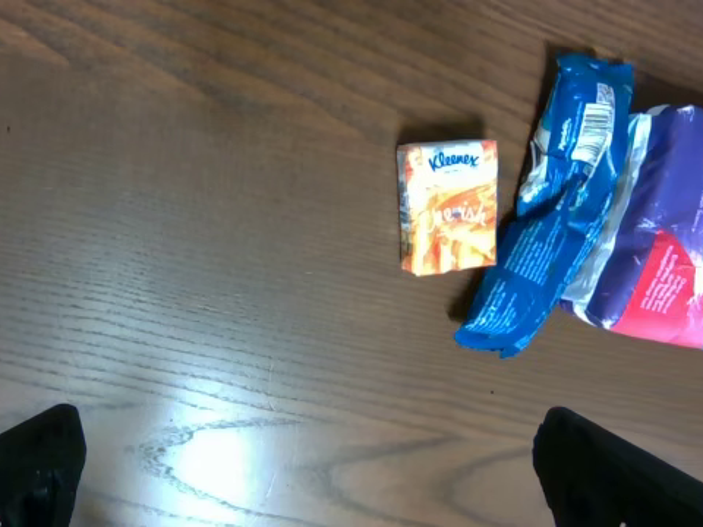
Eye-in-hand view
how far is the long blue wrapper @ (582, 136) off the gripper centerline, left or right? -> 157 millimetres right
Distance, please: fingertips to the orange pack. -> About 200 millimetres
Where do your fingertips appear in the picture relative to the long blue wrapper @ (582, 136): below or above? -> Below
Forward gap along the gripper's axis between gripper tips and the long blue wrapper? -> About 203 millimetres
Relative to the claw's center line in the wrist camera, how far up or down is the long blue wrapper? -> 19 millimetres up
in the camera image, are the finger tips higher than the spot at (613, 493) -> Yes
